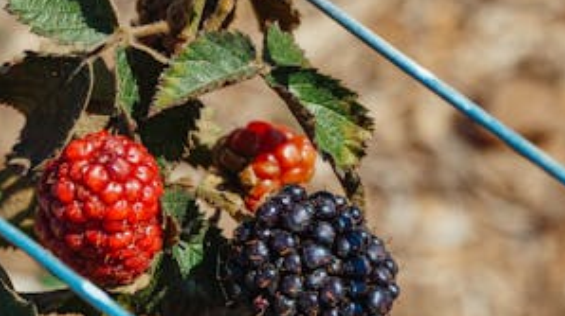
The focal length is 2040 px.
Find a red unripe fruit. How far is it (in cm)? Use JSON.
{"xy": [101, 207], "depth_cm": 29.4}
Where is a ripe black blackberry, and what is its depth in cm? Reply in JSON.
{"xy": [311, 267], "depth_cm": 29.7}
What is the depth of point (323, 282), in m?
0.296
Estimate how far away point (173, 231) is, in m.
0.297
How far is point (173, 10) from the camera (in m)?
0.305
